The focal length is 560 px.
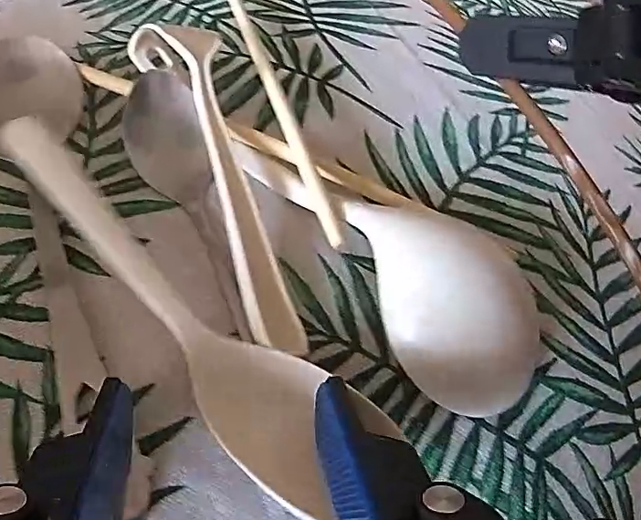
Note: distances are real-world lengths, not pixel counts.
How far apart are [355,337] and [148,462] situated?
0.212 ft

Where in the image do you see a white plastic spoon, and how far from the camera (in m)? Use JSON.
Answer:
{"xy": [273, 436], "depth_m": 0.125}

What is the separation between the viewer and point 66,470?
3.08 inches

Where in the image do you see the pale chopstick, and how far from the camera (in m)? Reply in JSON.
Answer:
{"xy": [282, 108], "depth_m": 0.181}

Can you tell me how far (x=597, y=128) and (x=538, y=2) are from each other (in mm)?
130

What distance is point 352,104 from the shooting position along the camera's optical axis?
211 mm

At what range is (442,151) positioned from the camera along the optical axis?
0.208 metres

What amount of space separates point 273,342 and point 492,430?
6.6cm

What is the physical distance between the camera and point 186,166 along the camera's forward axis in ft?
0.553

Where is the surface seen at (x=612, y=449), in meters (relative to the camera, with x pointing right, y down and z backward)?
(0.094, 0.058, -0.153)

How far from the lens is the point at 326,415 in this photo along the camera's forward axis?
0.110 meters

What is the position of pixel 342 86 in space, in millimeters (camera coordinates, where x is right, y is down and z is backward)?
(10, -69, -217)

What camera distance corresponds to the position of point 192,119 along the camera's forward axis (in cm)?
16.9

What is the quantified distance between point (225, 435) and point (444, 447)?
0.058 m

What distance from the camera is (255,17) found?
0.233 metres

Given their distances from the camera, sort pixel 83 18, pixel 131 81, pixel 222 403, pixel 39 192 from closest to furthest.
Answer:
pixel 222 403 → pixel 39 192 → pixel 131 81 → pixel 83 18

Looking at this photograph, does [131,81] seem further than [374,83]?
No

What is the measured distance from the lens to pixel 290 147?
0.569 ft

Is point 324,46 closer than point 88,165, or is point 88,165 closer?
point 88,165

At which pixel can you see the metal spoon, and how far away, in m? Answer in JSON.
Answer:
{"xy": [168, 144], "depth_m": 0.167}
